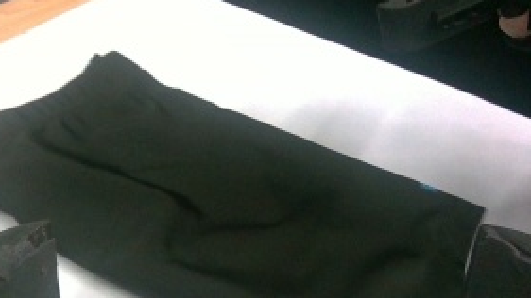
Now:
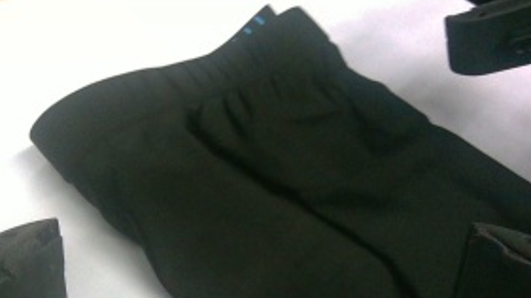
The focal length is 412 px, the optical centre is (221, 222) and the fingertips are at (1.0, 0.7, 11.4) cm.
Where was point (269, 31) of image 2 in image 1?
[94, 70]
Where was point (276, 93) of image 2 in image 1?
[103, 109]
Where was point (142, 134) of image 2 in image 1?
[0, 149]
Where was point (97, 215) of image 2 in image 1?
out of view
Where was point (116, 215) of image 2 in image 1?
out of view
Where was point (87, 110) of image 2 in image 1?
out of view
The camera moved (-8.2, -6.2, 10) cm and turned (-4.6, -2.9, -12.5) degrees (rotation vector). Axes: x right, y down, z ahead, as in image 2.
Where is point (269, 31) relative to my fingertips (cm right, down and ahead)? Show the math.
Same point in image 1: (94, 70)
Lens distortion: small
Corrected for the turn = (94, 70) rotated by (4.6, 2.9, 12.5) degrees = (152, 11)
Shift in x = 152 - 269 = -117 px
Pixels from centre = 152 - 221 = -69 px
Depth = (focal length * move right - pixels from centre * move ahead) / shift = (412 * (-8.2) - (-69) * 10) / (-117) = (-3378.4 - (-690)) / (-117) = -2688.4 / (-117) = 23.0 cm
Right of the camera = (x - centre x) * depth / focal length = (269 - 221) * 23.0 / 412 = 2.7 cm
Down from the camera = (y - centre y) * depth / focal length = (31 - 222) * 23.0 / 412 = -10.7 cm
From the fingertips = (right, down, depth) - fingertips = (2.7, -10.7, 23.0) - (1.0, 0.7, 11.4) = (1.7, -11.4, 11.6) cm
Would the fingertips close on that exact spot? no
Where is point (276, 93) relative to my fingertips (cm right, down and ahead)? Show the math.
Same point in image 1: (103, 109)
Lens distortion: small
Corrected for the turn = (103, 109) rotated by (4.6, 2.9, 12.5) degrees = (153, 53)
Shift in x = 153 - 276 = -123 px
Pixels from centre = 153 - 221 = -68 px
Depth = (focal length * move right - pixels from centre * move ahead) / shift = (412 * (-8.2) - (-68) * 10) / (-123) = (-3378.4 - (-680)) / (-123) = -2698.4 / (-123) = 21.9 cm
Right of the camera = (x - centre x) * depth / focal length = (276 - 221) * 21.9 / 412 = 2.9 cm
Down from the camera = (y - centre y) * depth / focal length = (93 - 222) * 21.9 / 412 = -6.9 cm
From the fingertips = (right, down, depth) - fingertips = (2.9, -6.9, 21.9) - (1.0, 0.7, 11.4) = (1.9, -7.6, 10.5) cm
Would the fingertips close on that exact spot? no
